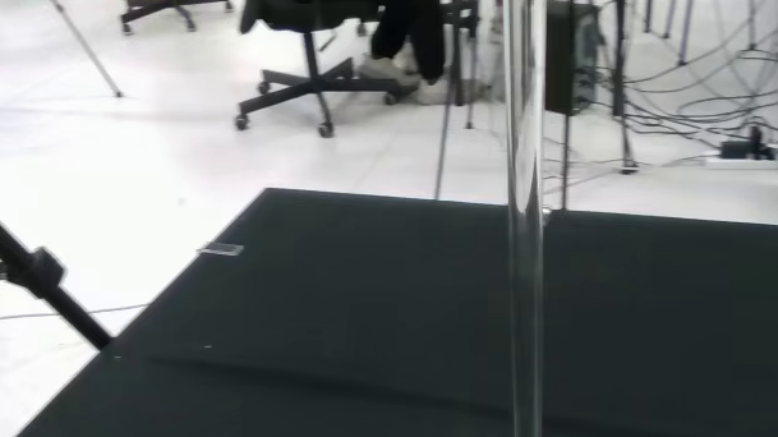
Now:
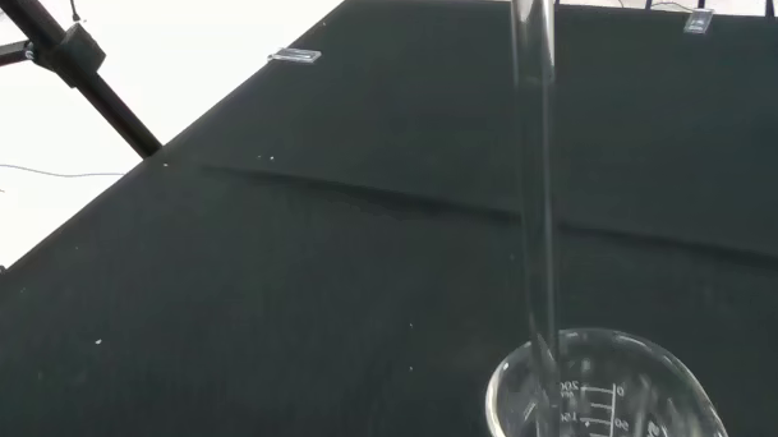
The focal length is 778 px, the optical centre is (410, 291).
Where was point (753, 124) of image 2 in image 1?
[577, 307]
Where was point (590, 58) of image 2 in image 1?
[458, 249]
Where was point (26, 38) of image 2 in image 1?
[1, 262]
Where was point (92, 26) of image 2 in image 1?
[2, 166]
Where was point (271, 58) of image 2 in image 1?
[200, 251]
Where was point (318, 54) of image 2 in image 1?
[241, 248]
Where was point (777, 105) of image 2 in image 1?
[595, 290]
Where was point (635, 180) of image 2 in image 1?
[492, 358]
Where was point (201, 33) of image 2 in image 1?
[113, 172]
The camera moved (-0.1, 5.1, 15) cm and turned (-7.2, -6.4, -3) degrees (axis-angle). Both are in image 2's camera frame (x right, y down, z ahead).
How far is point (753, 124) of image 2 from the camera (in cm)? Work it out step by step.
In image 1: (577, 307)
Lens distortion: small
With the camera's turn undone = (577, 307) rotated by (7.2, 6.4, 3) degrees = (673, 219)
Shift in y = 219 - 124 = 95 px
Pixels from centre = 219 - 291 = -72 px
Depth = (focal length * move down - pixels from centre * move ahead) / shift = (778 * 5.1 - (-72) * 15) / 95 = (3967.8 - (-1080)) / 95 = 5047.8 / 95 = 53.1 cm
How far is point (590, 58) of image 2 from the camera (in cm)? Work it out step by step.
In image 1: (458, 249)
Lens distortion: small
With the camera's turn undone = (458, 249) rotated by (7.2, 6.4, 3) degrees = (552, 153)
Shift in y = 153 - 58 = 95 px
Pixels from centre = 153 - 291 = -138 px
Depth = (focal length * move down - pixels from centre * move ahead) / shift = (778 * 5.1 - (-138) * 15) / 95 = (3967.8 - (-2070)) / 95 = 6037.8 / 95 = 63.6 cm
